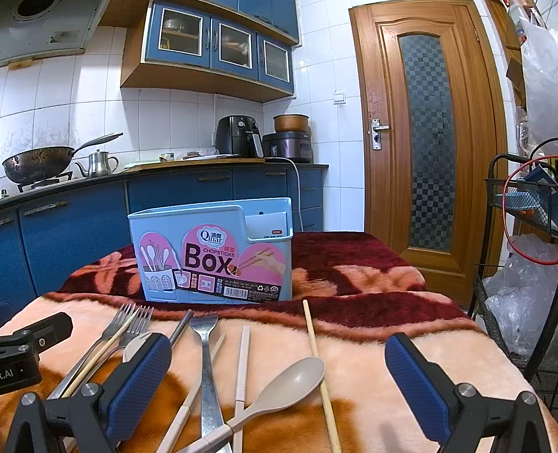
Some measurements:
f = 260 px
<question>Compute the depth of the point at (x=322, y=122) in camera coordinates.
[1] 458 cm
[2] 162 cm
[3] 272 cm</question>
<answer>2</answer>
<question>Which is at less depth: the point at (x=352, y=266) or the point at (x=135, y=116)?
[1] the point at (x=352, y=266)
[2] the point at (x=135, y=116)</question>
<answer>1</answer>
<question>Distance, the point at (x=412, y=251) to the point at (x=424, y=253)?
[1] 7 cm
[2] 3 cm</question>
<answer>1</answer>
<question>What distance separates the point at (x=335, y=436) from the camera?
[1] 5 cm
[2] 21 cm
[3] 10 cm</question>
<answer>3</answer>
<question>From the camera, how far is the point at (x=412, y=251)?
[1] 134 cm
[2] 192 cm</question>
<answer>1</answer>
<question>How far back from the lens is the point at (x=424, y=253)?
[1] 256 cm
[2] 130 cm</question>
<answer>2</answer>
